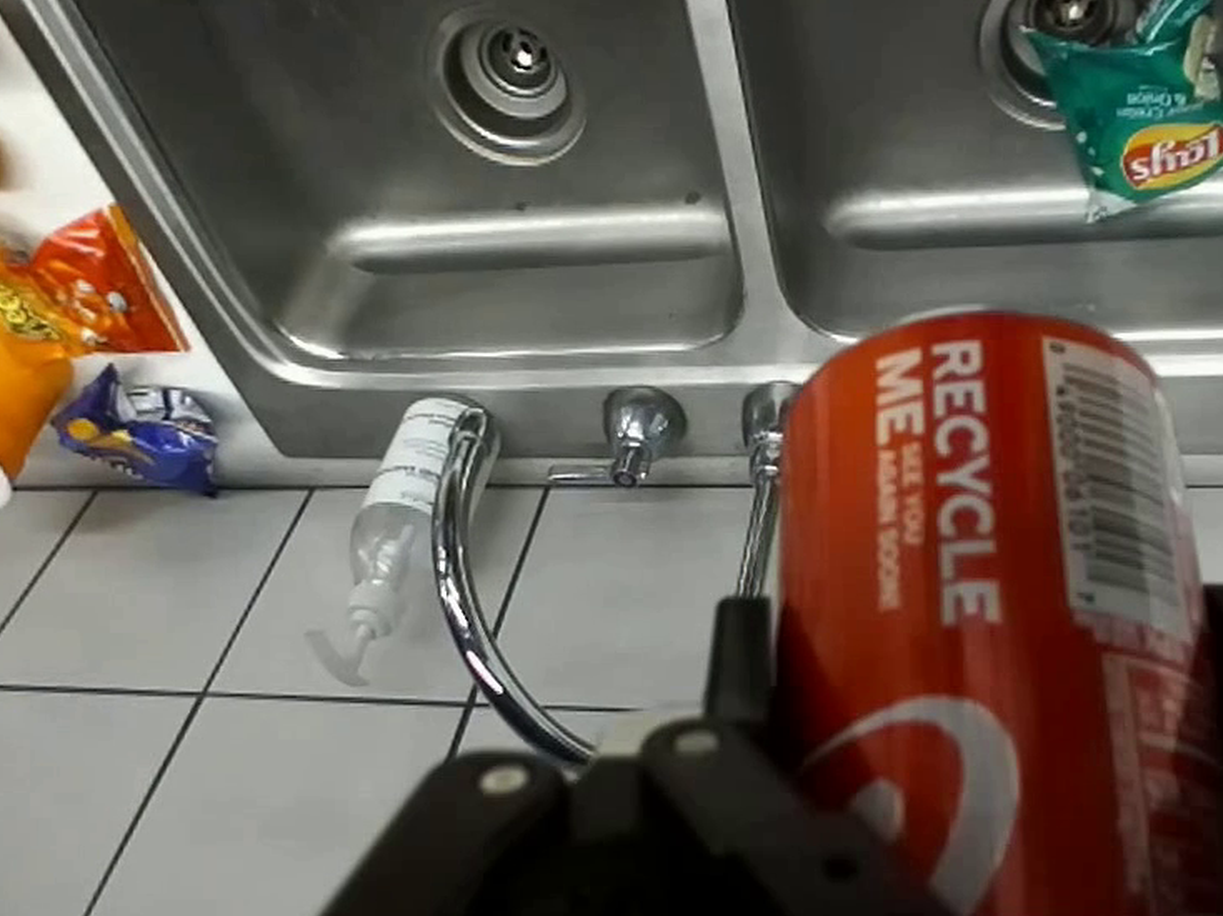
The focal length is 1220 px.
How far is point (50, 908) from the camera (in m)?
0.76
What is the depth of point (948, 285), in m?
0.82
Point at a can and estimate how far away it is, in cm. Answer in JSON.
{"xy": [997, 683], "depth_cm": 13.2}
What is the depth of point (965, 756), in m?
0.13
